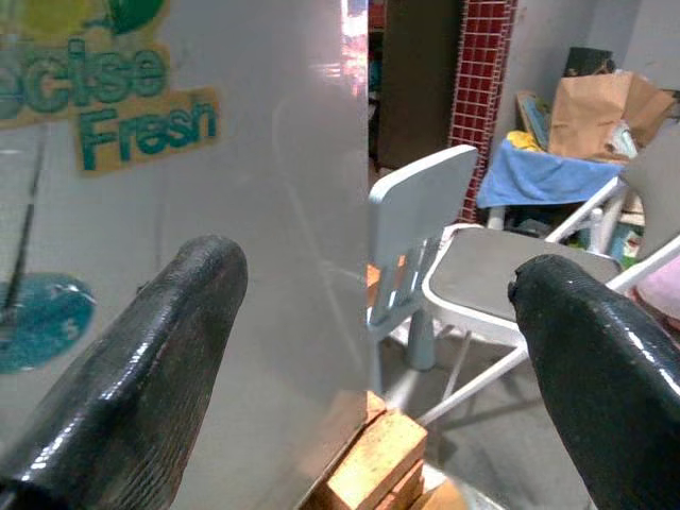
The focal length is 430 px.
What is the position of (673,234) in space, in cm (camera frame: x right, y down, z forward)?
(50.9, -2.7, 64.8)

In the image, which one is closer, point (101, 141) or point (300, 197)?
point (101, 141)

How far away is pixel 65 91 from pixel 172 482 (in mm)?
259

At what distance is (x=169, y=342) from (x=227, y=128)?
31.6 centimetres

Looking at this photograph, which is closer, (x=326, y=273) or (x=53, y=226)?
(x=53, y=226)

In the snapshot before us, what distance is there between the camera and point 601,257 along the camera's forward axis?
0.95 meters

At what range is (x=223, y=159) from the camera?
0.36 metres

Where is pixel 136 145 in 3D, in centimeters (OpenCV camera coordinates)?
(-13.6, -7.3, 29.4)

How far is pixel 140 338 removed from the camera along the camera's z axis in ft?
0.20

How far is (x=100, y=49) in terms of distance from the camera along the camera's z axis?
0.851 ft

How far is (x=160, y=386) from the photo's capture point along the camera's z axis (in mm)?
62

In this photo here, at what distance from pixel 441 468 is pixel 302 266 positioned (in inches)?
26.69

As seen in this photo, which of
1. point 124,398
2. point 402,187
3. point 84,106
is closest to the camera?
point 124,398

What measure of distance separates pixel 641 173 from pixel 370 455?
0.76 m

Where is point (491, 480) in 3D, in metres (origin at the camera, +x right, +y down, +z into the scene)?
(0.325, 0.481, 0.904)

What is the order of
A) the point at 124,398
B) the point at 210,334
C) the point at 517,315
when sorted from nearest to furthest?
the point at 124,398 < the point at 210,334 < the point at 517,315

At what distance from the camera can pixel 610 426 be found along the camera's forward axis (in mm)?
68

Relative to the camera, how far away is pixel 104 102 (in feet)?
0.89

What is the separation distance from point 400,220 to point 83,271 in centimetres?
58.5

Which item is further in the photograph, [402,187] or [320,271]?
[402,187]

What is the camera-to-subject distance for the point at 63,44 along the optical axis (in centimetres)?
24.4

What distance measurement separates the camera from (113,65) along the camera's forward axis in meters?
0.27
